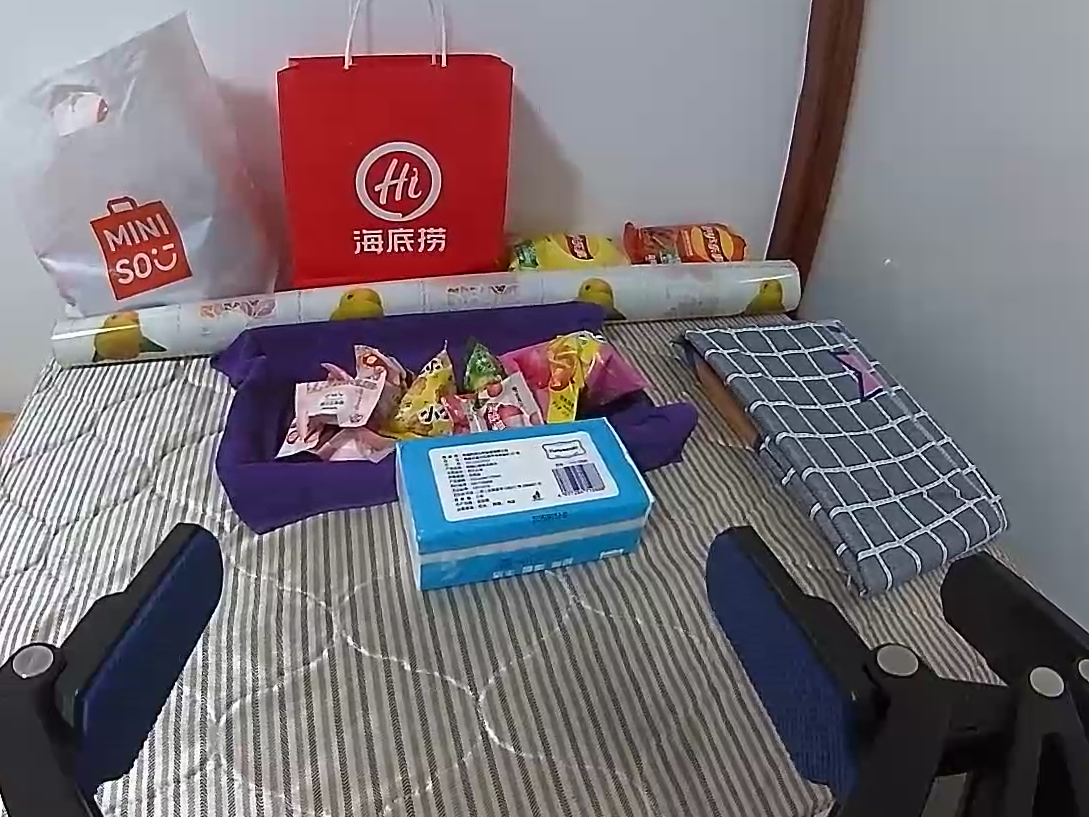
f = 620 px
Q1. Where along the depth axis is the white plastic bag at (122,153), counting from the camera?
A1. 18.7in

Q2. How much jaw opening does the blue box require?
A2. 3.9in

